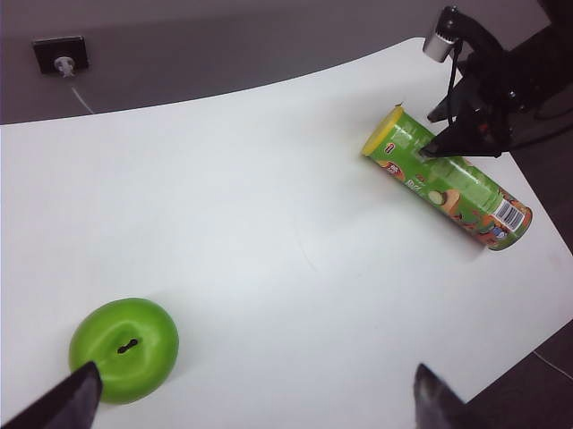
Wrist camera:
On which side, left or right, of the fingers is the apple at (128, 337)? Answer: left
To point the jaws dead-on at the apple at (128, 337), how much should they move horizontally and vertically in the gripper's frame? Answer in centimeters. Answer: left: 11.8 centimeters, then down: 15.1 centimeters
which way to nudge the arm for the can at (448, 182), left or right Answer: right
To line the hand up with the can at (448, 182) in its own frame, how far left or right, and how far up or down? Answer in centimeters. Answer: right: 18.6 centimeters, then down: 11.7 centimeters
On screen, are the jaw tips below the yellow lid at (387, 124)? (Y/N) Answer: Y
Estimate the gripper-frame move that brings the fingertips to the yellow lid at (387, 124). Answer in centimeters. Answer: right: 11.3 centimeters, then down: 5.7 centimeters, then forward: 40.0 centimeters
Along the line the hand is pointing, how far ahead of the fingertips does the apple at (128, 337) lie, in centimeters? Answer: 16.0 centimeters
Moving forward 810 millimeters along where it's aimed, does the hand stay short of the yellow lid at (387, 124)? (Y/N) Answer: N
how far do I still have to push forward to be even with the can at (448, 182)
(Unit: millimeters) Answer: 372 millimeters
